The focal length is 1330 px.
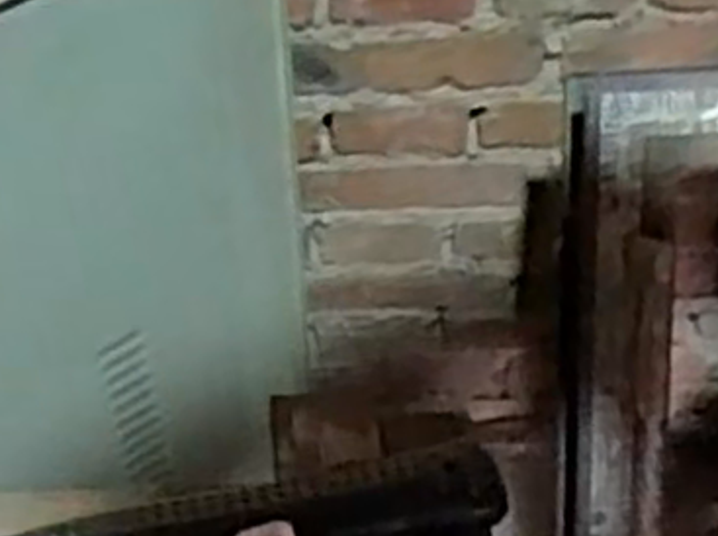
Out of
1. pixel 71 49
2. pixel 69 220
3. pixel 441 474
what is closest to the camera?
pixel 441 474

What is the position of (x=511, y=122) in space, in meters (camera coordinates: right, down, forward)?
(0.128, -0.123, 1.168)

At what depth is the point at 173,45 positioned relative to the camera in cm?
91.4

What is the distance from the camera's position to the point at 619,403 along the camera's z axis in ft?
3.176

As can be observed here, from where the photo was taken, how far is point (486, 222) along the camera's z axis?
1.241 metres

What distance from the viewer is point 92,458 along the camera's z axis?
111.6cm

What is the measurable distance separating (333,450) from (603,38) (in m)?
0.832

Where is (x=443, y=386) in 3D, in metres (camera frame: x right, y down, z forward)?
(0.085, 0.122, 1.381)

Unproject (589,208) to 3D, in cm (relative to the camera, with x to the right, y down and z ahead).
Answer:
(15.8, -4.0, 95.1)

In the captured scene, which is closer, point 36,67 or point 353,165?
point 36,67

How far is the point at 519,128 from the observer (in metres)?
1.173

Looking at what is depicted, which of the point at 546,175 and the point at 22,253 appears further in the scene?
the point at 546,175

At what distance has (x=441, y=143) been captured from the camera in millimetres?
1177

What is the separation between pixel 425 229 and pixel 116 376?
32.2 cm

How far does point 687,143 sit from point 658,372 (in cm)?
16.1

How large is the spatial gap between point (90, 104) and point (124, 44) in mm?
51

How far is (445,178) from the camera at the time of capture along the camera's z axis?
3.947 feet

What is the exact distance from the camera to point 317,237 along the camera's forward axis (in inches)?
48.39

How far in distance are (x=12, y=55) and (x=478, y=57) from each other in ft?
1.344

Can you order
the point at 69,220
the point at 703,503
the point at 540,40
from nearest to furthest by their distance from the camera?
the point at 69,220, the point at 540,40, the point at 703,503

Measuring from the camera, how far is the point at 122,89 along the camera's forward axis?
36.16 inches

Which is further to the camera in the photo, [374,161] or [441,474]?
[374,161]

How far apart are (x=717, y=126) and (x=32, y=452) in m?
0.575
